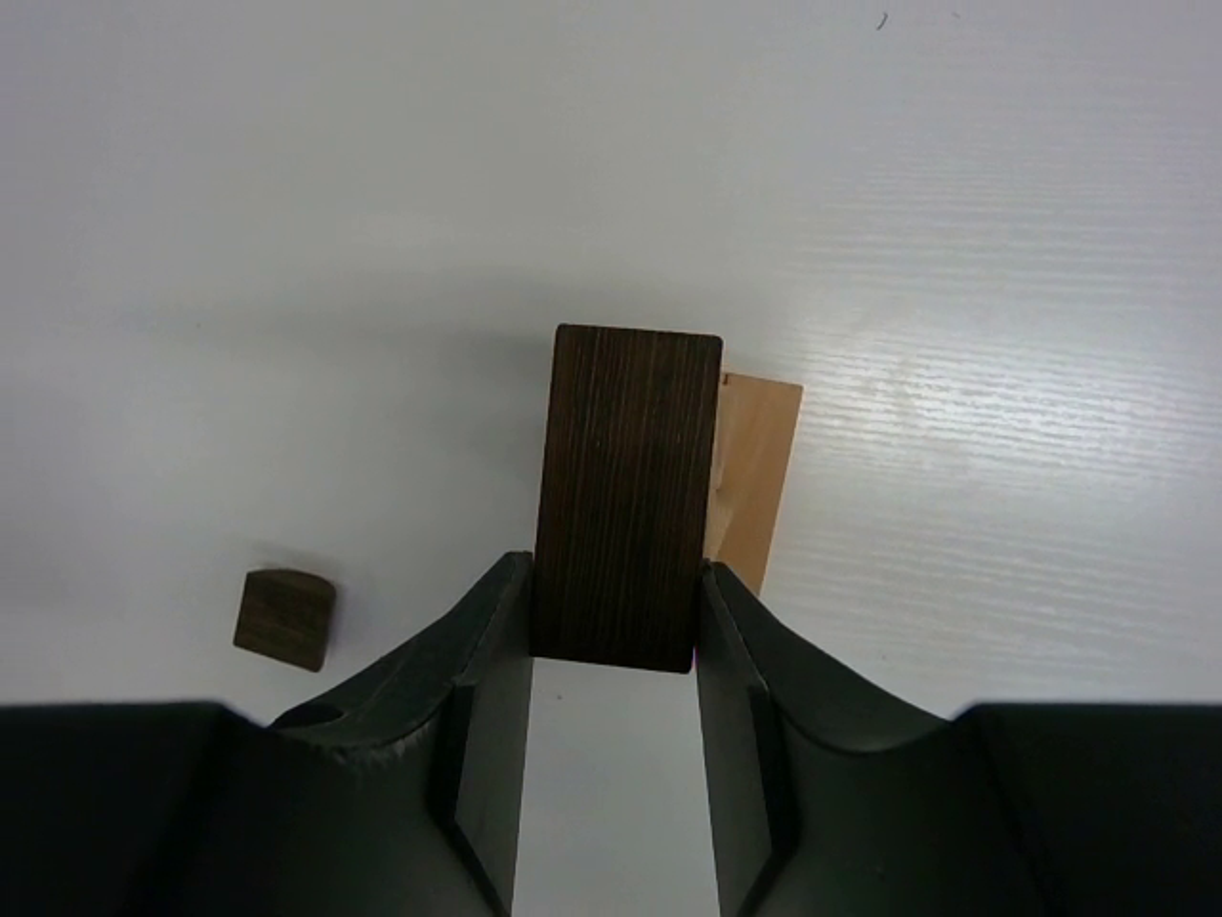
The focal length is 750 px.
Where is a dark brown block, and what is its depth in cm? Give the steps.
Location: (634, 392)
Opposite edges: (608, 663), (640, 330)
Span in pixels = √((640 − 608)² + (663 − 330)²) = 335 px
Actual span ≈ 5.9 cm
Distance = focal length × actual span / span in pixels = 750 × 5.9 / 335 = 13.2 cm
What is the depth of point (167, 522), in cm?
29.6
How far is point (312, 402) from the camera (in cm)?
28.1
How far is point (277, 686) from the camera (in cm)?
29.6
